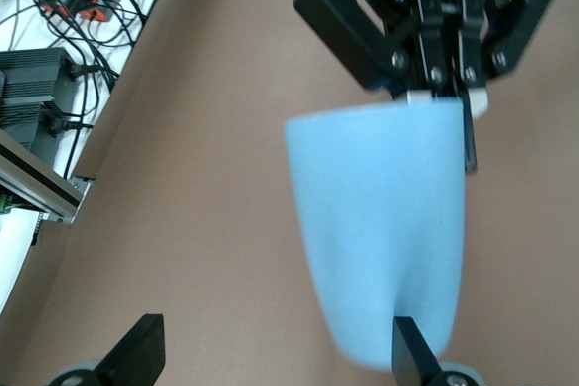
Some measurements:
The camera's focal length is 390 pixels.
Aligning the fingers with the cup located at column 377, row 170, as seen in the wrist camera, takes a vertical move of seven centimetres up.
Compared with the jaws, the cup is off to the right.
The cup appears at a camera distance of fourteen centimetres.
